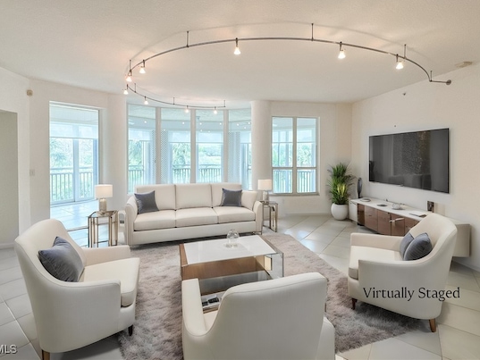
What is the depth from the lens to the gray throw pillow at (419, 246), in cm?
219.3
